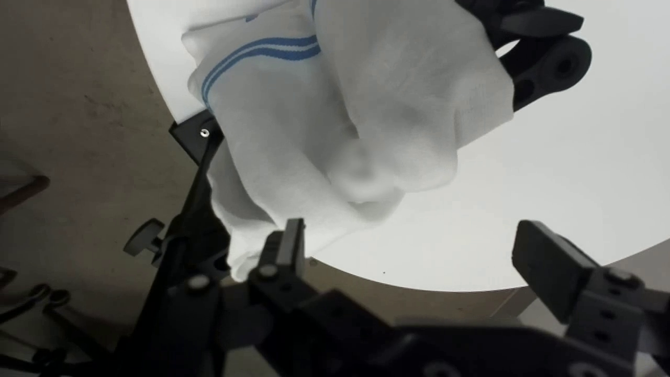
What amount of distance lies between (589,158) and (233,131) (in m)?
0.507

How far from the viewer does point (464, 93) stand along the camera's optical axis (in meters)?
0.175

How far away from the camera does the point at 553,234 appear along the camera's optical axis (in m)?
0.143

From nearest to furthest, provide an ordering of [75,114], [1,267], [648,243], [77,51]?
[648,243], [77,51], [75,114], [1,267]

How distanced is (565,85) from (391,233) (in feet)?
1.364

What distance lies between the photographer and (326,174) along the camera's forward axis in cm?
20.1

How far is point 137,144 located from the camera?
4.184ft

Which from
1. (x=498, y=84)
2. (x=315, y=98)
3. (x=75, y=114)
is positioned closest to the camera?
(x=498, y=84)

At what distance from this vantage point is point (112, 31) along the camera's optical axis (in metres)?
1.080

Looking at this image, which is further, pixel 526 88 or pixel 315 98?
pixel 315 98

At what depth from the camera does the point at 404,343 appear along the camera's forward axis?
8.0cm

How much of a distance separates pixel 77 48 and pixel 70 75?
0.088 meters

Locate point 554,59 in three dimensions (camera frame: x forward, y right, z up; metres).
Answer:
(0.173, 0.098, 0.059)

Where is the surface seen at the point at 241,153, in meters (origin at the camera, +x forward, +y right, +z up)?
(0.220, -0.055, 0.021)

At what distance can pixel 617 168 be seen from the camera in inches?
21.48

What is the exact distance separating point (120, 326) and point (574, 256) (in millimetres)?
2059

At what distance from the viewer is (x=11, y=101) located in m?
1.170

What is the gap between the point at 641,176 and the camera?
0.559 metres

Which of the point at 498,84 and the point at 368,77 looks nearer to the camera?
the point at 498,84

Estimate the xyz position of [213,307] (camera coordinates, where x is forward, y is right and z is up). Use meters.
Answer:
(0.097, -0.031, -0.030)

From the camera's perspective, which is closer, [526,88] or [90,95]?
[526,88]

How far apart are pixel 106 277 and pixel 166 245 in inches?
62.68

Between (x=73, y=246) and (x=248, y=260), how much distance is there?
1.619 metres
